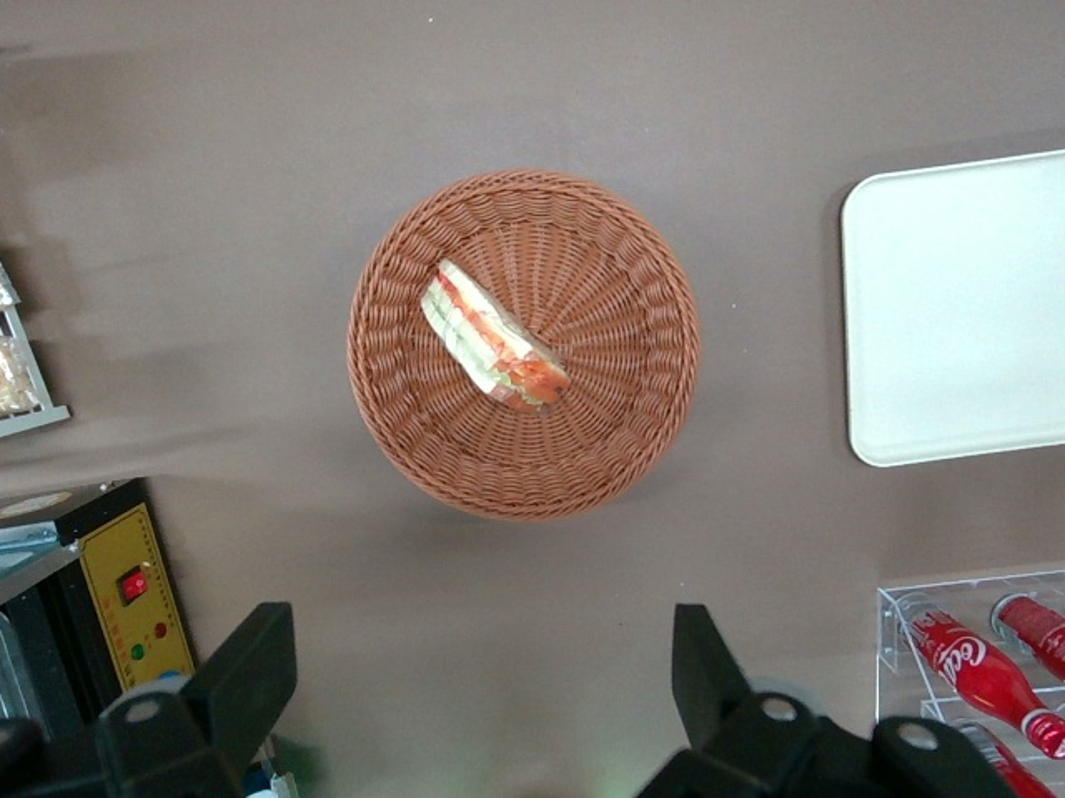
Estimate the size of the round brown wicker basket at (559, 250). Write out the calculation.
True size: about 29.0 cm
Edge pixels: (504, 517), (543, 171)
Size in the image = sqrt((543 - 504)^2 + (517 - 171)^2) = 348 px
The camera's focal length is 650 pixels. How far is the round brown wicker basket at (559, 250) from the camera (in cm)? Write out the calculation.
Distance from the camera = focal length * true size / size in the image = 650 * 29.0 / 348 = 54.2 cm
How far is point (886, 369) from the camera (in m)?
0.594
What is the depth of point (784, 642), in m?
0.653
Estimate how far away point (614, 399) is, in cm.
58.7
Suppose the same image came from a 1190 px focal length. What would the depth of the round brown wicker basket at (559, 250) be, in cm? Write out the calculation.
Distance from the camera = focal length * true size / size in the image = 1190 * 29.0 / 348 = 99.2 cm
